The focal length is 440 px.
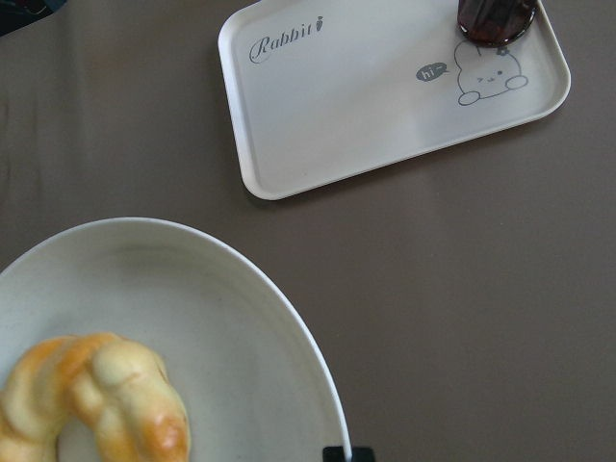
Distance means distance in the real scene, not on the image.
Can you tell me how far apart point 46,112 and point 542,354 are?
2.010ft

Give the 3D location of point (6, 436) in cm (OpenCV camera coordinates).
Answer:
(-13.0, 8.9, 18.9)

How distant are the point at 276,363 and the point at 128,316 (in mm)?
78

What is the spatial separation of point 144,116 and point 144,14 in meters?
0.135

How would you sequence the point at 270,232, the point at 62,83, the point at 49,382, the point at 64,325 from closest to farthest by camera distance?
the point at 49,382 → the point at 64,325 → the point at 270,232 → the point at 62,83

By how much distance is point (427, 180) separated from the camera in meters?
0.403

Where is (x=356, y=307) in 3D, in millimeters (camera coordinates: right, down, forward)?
(43, 71, 403)

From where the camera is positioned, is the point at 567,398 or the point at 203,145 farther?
the point at 203,145

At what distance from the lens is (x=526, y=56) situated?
39.4 cm

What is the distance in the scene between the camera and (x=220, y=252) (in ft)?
0.618

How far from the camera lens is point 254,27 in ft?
1.601

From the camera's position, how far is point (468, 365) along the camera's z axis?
1.203 feet

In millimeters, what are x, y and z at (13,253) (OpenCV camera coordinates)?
(-358, 29, 539)

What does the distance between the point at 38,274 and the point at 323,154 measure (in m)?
0.285

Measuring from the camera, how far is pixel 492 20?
1.204 feet

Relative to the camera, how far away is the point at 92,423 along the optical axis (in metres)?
0.182

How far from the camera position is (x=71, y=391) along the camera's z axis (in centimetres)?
18.5

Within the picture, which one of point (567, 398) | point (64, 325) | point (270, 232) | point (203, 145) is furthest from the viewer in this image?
point (203, 145)

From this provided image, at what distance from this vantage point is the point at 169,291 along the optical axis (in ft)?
0.675

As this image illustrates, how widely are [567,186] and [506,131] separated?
68 mm

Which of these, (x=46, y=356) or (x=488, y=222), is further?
(x=488, y=222)

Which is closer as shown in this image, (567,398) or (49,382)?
(49,382)

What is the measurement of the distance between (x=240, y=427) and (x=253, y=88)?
0.366 m
